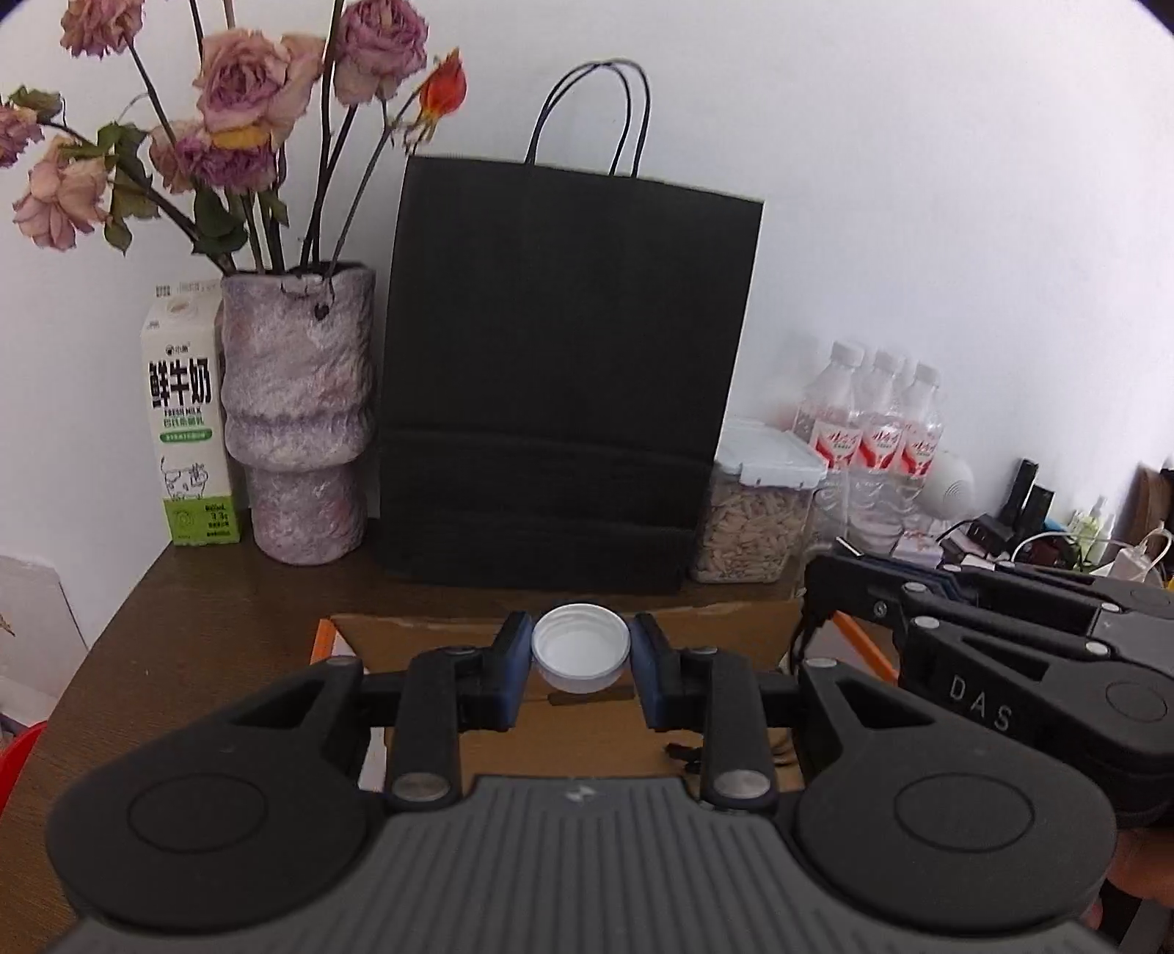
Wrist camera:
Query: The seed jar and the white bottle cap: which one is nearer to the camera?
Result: I'd say the white bottle cap.
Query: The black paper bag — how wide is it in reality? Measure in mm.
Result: 256 millimeters wide.
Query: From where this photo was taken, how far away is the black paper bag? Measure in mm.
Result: Maybe 394 millimeters.
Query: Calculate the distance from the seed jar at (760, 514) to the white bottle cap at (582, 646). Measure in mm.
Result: That's roughly 355 millimeters.
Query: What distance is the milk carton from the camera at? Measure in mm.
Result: Maybe 372 millimeters.
